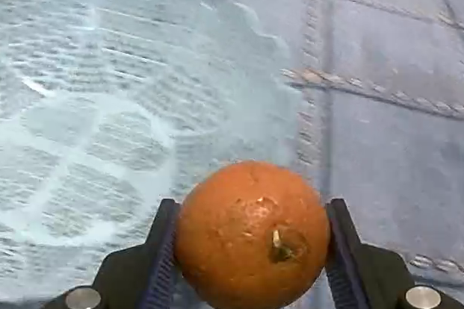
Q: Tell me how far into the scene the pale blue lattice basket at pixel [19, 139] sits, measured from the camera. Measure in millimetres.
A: It's about 231 millimetres away.
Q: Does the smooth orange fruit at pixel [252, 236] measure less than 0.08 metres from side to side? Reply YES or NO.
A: YES
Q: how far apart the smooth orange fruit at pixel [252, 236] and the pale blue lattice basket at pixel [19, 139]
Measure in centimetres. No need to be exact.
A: My estimate is 19 centimetres.
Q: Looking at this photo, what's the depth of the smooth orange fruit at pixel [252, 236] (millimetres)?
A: It's roughly 97 millimetres from the lens.
